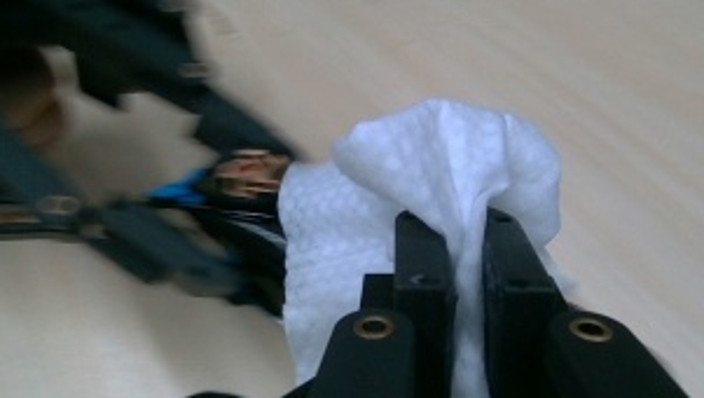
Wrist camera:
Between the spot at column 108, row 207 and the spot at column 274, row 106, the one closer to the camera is the spot at column 108, row 207.
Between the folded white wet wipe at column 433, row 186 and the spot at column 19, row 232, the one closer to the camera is the folded white wet wipe at column 433, row 186.
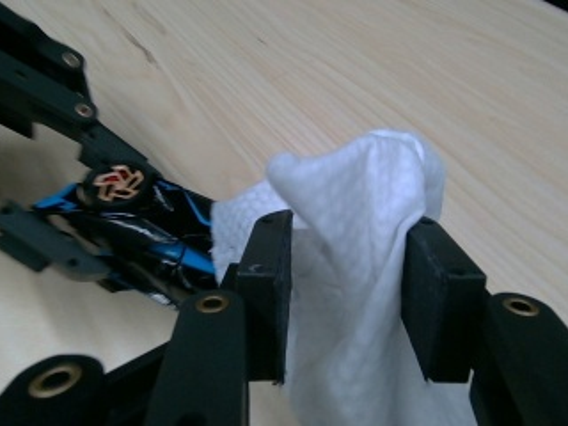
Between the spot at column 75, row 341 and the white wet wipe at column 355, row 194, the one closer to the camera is the white wet wipe at column 355, row 194.
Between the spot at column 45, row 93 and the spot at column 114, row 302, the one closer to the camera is the spot at column 45, row 93.
